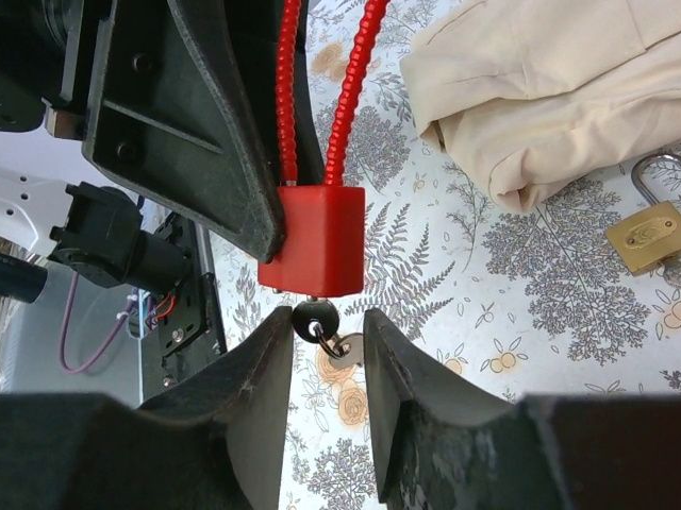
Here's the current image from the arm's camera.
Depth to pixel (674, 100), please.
It's about 255 millimeters away.
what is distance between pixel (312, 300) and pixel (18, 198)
About 383 millimeters apart.
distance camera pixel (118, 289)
Approximately 628 millimeters.
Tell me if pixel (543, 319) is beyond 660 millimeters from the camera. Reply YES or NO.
NO
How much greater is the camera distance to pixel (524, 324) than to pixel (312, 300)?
Something like 153 millimeters.
